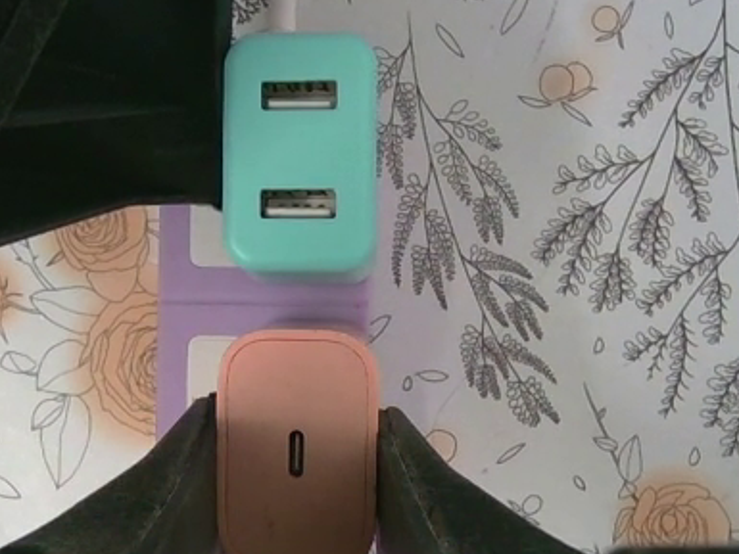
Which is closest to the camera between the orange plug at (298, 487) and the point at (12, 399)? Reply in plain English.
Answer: In the comparison between the orange plug at (298, 487) and the point at (12, 399), the closer to the camera is the orange plug at (298, 487).
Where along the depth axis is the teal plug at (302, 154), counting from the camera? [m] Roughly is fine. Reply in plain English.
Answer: Seen from the camera, the teal plug at (302, 154) lies at a depth of 0.12m.
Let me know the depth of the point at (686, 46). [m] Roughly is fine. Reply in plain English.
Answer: The range from the camera to the point at (686, 46) is 0.20m.
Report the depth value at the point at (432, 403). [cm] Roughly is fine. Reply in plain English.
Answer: From the lens, the point at (432, 403) is about 20cm away.
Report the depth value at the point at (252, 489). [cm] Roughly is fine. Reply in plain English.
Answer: The distance from the camera to the point at (252, 489) is 13cm.
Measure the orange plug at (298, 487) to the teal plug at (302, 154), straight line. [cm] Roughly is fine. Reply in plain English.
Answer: The orange plug at (298, 487) and the teal plug at (302, 154) are 6cm apart.
